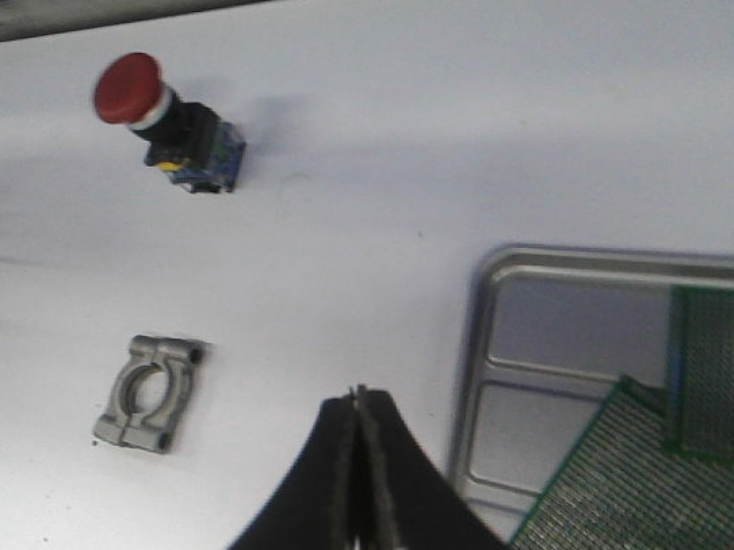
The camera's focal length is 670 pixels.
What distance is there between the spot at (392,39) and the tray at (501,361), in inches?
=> About 7.4 in.
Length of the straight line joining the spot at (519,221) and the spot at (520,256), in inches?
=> About 0.8 in.
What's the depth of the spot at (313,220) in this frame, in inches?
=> About 13.1 in.
